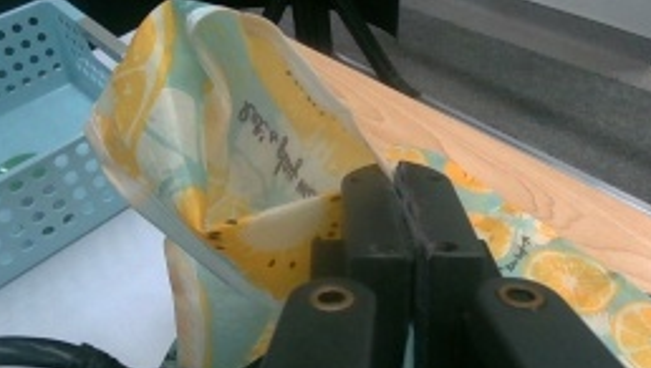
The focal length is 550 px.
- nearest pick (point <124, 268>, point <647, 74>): Point <124, 268>
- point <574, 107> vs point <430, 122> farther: Point <574, 107>
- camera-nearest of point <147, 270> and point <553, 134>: Point <147, 270>
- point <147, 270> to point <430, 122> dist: 0.26 m
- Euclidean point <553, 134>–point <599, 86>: 0.24 m
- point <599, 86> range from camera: 1.45 m
